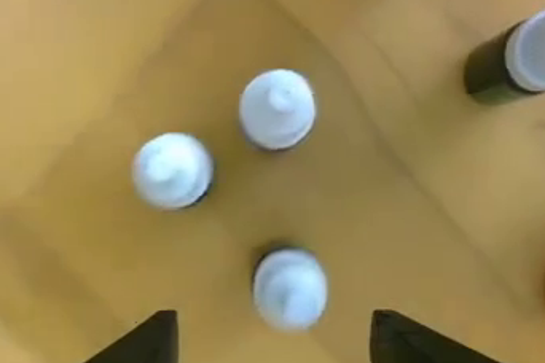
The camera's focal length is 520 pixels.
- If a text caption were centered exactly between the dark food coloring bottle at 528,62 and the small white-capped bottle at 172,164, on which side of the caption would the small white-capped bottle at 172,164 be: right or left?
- left
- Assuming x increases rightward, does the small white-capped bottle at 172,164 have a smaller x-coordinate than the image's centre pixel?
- yes
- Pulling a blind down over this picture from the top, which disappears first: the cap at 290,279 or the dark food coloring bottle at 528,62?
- the dark food coloring bottle
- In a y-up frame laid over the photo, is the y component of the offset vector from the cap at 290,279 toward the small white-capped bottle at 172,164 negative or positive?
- positive
